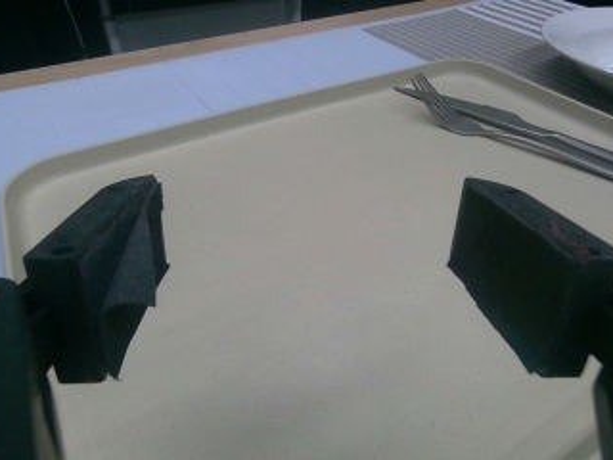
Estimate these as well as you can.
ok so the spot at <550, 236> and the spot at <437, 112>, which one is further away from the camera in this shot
The spot at <437, 112>.
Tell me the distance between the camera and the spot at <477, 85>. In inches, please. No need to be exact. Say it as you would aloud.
Fourteen inches.
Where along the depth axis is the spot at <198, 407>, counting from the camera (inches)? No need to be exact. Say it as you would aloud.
Six inches.
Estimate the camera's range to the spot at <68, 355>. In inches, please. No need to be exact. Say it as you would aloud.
Three inches.
